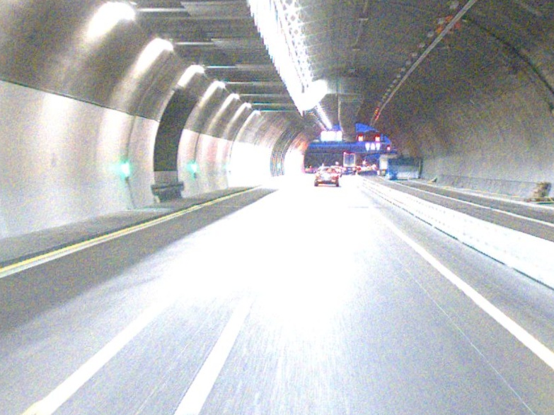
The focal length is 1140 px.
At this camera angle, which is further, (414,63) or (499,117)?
(414,63)

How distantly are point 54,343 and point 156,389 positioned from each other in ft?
7.83

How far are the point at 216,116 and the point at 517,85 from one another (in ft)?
56.9

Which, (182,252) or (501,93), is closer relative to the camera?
(182,252)

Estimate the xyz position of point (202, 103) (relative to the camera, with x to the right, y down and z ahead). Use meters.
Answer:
(-3.44, -4.54, 52.55)

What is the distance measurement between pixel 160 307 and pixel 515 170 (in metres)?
50.6

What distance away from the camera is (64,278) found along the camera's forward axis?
51.2 feet

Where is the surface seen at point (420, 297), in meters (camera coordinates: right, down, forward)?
(1.70, 1.01, 13.50)

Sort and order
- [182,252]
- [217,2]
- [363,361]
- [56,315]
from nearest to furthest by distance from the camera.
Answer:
[363,361] < [56,315] < [182,252] < [217,2]

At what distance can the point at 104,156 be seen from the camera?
1343 inches

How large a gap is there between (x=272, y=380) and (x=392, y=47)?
5798 cm

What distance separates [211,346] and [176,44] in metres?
26.4

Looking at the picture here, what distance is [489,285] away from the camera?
14.9 meters

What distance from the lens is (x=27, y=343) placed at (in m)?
9.98

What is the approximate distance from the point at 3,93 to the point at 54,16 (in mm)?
1849

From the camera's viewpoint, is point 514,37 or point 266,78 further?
point 266,78

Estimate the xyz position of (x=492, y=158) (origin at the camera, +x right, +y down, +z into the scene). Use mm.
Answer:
(13241, -2858, 69690)

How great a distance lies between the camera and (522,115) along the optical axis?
55.6 m

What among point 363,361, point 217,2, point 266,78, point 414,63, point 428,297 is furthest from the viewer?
point 414,63

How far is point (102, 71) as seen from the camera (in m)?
30.3

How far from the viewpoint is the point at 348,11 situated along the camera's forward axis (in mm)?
51000

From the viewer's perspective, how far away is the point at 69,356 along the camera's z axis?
370 inches

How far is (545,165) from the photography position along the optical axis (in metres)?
52.7
